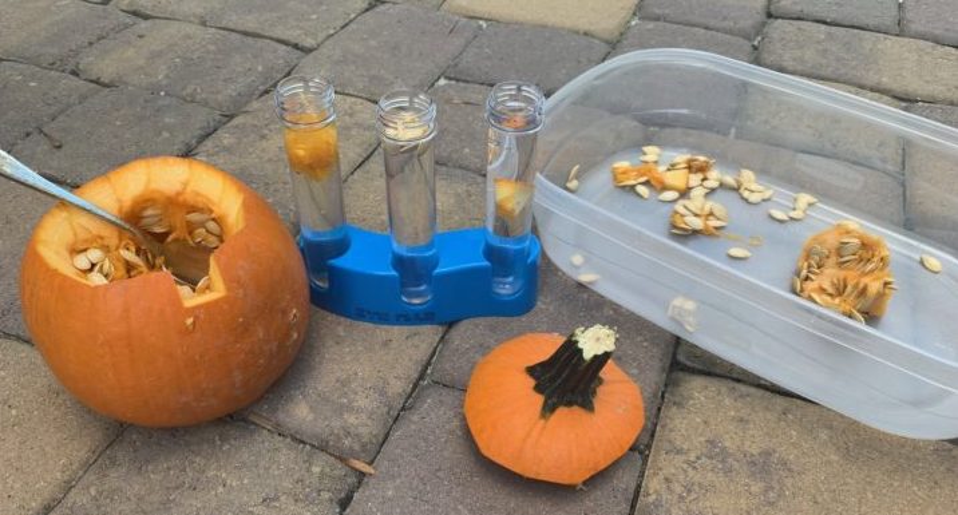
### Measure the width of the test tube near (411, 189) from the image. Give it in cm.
around 2.9 centimetres

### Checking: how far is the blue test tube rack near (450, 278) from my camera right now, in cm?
around 79.0 centimetres

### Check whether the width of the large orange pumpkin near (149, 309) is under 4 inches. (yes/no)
no

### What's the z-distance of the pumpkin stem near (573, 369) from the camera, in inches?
around 27.0 inches

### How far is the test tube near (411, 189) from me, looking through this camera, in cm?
around 73.9 centimetres

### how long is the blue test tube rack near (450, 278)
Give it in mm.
around 150 millimetres

